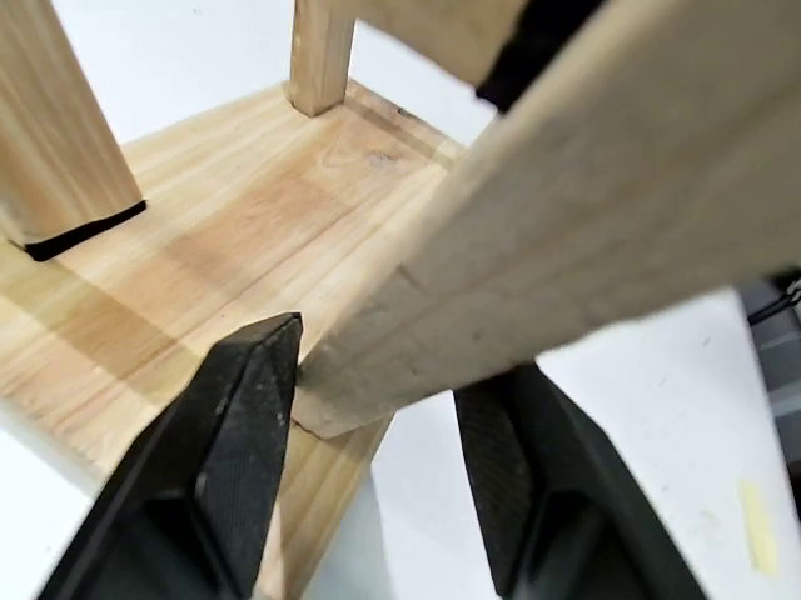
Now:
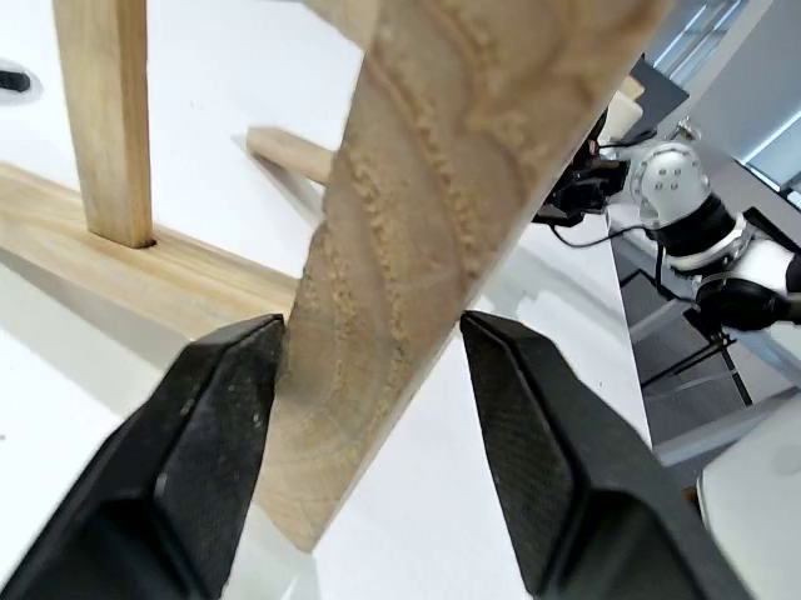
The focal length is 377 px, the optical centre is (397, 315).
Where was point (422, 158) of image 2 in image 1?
moved
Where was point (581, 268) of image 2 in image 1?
hidden
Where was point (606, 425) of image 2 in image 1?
on the gripper
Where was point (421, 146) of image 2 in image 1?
moved
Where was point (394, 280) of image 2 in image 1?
moved
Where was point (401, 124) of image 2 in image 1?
moved
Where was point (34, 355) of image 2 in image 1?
out of view
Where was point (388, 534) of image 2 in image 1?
[437, 545]
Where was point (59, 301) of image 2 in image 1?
out of view
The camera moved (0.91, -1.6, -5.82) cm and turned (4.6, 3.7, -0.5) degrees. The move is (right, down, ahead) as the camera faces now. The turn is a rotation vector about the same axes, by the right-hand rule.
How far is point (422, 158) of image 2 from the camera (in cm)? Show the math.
In image 1: it moved, so can't triangulate
Depth by eye ≈ 6.6 cm
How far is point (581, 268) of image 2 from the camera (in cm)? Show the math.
In image 1: hidden, so can't triangulate
Depth by eye ≈ 52.7 cm
